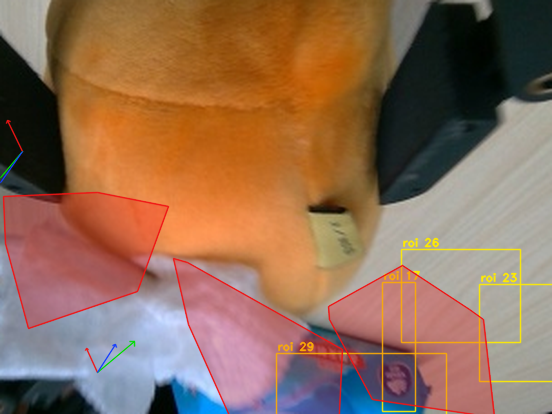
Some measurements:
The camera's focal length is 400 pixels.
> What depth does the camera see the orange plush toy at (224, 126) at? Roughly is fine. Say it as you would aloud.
Seven centimetres.
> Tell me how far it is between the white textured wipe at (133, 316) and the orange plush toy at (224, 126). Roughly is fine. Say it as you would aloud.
Five centimetres.
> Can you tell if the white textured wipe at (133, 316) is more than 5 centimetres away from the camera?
Yep.
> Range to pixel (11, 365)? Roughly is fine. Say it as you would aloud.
Seven centimetres.
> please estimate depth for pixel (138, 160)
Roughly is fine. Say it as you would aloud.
Seven centimetres.
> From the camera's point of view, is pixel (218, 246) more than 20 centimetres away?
Nope.
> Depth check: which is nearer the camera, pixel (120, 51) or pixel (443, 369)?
Pixel (120, 51).
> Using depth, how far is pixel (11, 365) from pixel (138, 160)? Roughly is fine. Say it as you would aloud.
Four centimetres.
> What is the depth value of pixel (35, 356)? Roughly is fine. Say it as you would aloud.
Seven centimetres.
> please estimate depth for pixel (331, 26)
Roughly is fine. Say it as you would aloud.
Seven centimetres.
